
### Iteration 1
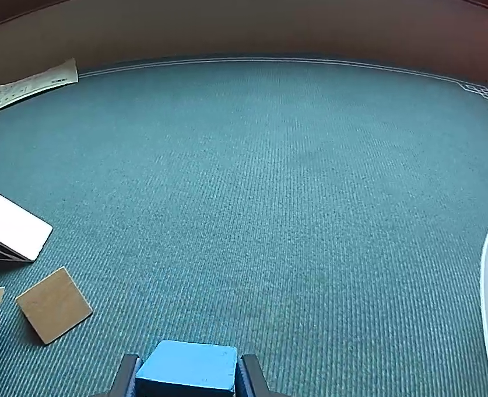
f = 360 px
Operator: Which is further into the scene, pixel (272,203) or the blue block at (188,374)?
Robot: pixel (272,203)
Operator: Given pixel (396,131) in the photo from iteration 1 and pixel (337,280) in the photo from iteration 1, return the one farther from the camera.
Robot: pixel (396,131) in the photo from iteration 1

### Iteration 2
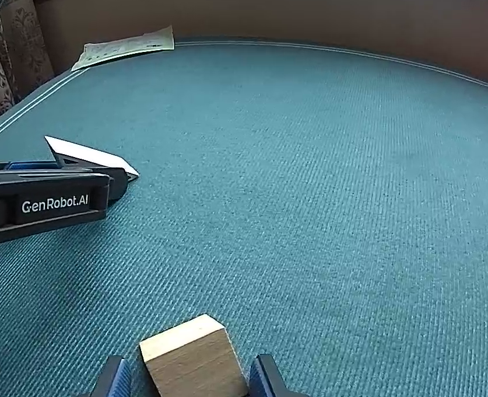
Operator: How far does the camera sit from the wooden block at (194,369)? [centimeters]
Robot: ~10.8 cm
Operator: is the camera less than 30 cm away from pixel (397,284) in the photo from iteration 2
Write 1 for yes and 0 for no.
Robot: 1
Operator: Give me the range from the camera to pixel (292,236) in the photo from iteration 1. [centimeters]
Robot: ~19.5 cm

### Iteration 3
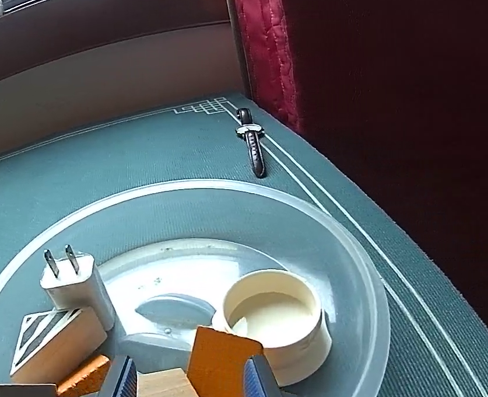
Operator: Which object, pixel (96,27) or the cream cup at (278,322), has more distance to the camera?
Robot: pixel (96,27)
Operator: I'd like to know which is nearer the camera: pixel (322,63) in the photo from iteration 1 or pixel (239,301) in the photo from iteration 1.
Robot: pixel (239,301) in the photo from iteration 1
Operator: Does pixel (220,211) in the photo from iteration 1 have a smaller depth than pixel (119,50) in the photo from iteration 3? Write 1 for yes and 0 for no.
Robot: 1
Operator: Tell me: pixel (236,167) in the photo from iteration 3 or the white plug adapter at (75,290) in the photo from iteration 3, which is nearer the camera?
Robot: the white plug adapter at (75,290) in the photo from iteration 3
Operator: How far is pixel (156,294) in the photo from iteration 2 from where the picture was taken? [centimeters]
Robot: ~14.9 cm
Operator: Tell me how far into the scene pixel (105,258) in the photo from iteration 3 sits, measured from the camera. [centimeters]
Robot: ~24.4 cm
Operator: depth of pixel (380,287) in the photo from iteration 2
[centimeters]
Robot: ~14.6 cm
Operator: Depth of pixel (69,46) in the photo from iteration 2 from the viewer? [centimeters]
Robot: ~61.9 cm
